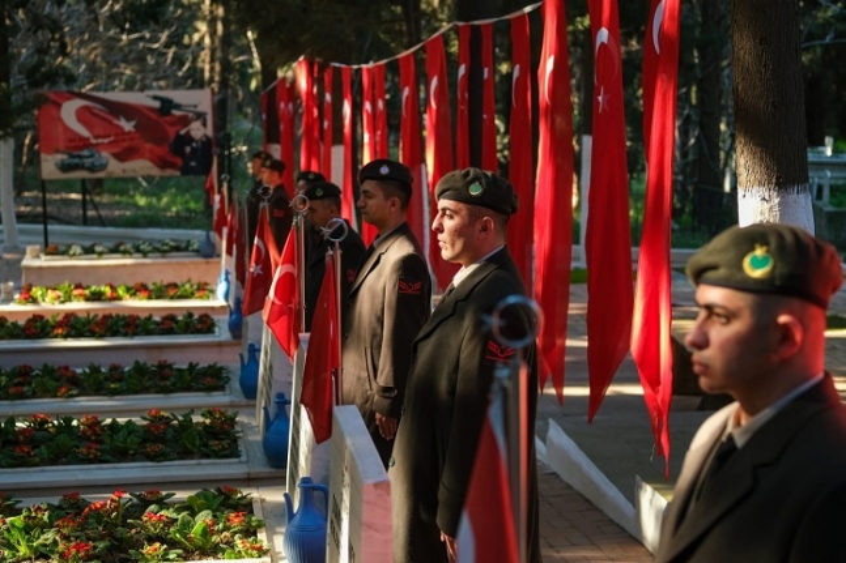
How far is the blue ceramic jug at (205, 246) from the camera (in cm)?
2048.4
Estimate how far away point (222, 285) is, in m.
16.578
